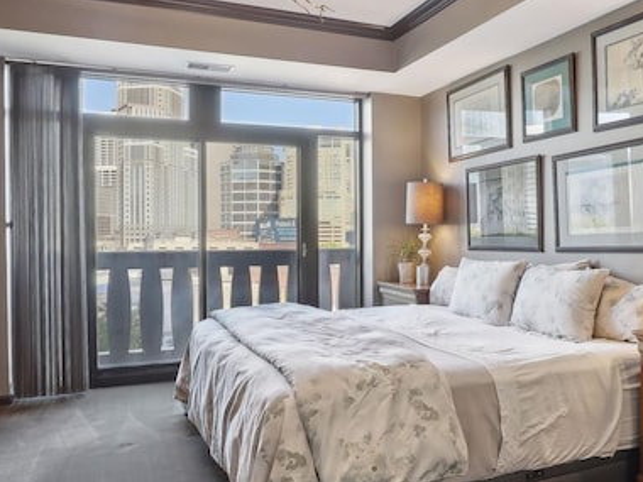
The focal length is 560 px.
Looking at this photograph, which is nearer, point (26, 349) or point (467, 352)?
point (467, 352)

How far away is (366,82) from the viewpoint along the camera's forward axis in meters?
4.89

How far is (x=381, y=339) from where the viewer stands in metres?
2.60

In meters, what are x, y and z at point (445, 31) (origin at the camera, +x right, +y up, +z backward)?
(0.87, 1.46, -3.87)

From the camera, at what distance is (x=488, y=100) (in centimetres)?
431

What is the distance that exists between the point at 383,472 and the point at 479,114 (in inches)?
127

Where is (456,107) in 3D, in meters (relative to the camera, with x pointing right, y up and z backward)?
(1.16, 1.15, -4.77)

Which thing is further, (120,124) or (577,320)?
(120,124)

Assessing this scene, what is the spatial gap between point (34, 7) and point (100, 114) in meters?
1.04

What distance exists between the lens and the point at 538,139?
3.79 meters

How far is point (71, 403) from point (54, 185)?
1626 millimetres

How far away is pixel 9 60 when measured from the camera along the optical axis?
432 cm

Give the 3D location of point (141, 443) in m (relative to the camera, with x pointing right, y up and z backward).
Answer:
(-1.05, -1.20, -3.41)

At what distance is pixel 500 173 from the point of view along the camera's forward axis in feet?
13.8

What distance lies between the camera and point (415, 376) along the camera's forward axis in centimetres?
218

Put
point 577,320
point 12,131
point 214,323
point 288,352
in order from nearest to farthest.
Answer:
1. point 288,352
2. point 577,320
3. point 214,323
4. point 12,131

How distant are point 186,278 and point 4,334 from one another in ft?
4.51

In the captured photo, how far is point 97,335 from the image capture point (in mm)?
4718

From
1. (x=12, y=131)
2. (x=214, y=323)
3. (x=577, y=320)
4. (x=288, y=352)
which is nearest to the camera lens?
(x=288, y=352)

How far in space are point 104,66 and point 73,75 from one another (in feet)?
0.76

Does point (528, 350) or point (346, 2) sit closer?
point (528, 350)

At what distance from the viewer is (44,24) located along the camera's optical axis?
3772mm

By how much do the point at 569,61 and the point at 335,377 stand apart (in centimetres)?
265
